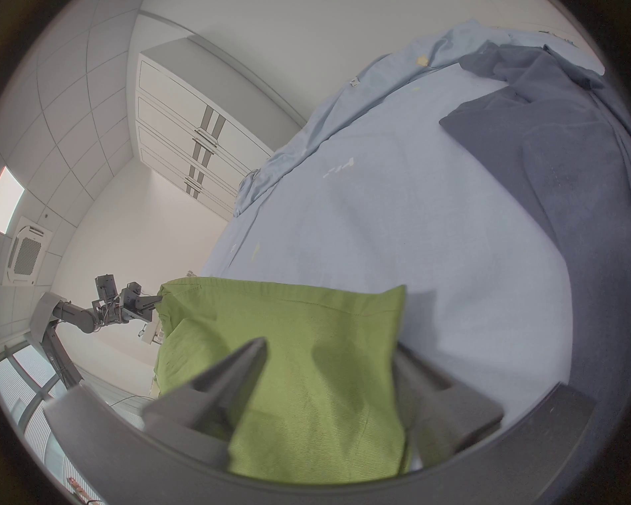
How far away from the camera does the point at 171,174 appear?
160.3 centimetres

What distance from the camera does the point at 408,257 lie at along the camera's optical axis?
0.093 metres

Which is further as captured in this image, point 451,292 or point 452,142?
point 452,142

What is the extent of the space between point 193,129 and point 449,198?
173.1 centimetres

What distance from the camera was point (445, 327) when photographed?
0.061 m

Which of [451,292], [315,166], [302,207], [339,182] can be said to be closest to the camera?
[451,292]

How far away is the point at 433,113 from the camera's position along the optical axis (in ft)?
0.472

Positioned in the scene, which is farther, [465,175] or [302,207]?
[302,207]

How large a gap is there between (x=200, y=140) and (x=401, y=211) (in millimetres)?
1711

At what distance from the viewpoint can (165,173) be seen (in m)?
1.608

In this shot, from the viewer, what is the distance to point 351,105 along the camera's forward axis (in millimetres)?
337

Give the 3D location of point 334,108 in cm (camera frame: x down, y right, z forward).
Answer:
(-38.6, 5.1, 37.8)

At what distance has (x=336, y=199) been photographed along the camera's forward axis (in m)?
0.192

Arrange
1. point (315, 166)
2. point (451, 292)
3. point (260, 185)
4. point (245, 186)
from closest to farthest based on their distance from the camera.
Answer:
point (451, 292) → point (315, 166) → point (260, 185) → point (245, 186)

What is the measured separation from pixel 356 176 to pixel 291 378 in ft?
0.675

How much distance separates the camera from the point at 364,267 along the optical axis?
11.4cm

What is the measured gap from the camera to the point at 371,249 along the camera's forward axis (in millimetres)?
118

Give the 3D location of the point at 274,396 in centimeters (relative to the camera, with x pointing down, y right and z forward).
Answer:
(10.4, -2.9, 9.9)

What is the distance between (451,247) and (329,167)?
0.787ft

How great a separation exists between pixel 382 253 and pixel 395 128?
196 millimetres

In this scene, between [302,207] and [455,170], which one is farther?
[302,207]

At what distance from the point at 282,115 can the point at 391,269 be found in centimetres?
165.7

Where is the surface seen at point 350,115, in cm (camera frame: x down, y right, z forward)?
(-32.9, 8.4, 34.2)
